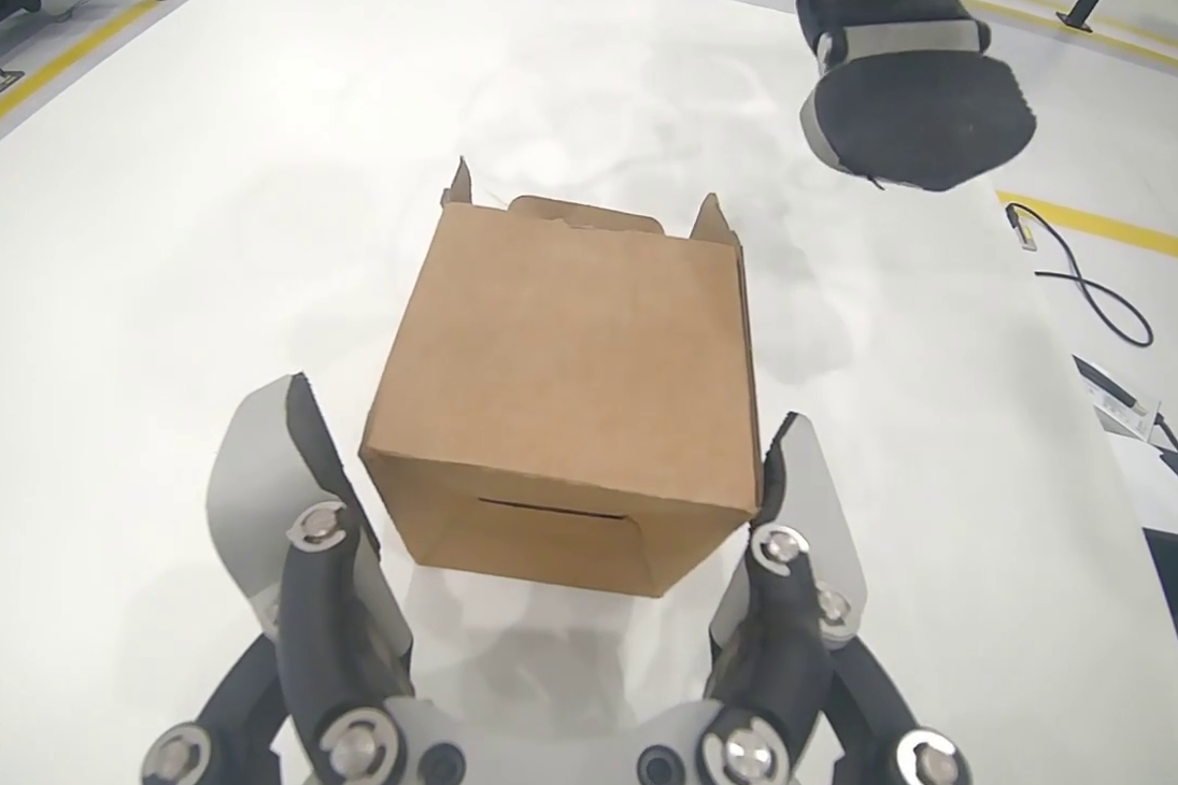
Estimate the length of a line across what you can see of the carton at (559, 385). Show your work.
Actual size ≈ 8.2 cm
Edge pixels: (384, 370), (755, 403)
Size in pixels = sqrt((755 - 384)^2 + (403 - 370)^2) = 372 px
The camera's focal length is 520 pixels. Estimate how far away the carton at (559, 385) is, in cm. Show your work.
Distance from the camera = focal length * actual size / size in pixels = 520 * 8.2 / 372 = 11.5 cm
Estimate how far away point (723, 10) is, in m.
0.432
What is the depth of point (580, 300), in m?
0.128
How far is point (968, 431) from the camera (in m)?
0.218
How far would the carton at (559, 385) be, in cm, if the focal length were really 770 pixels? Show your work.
Distance from the camera = focal length * actual size / size in pixels = 770 * 8.2 / 372 = 17.0 cm
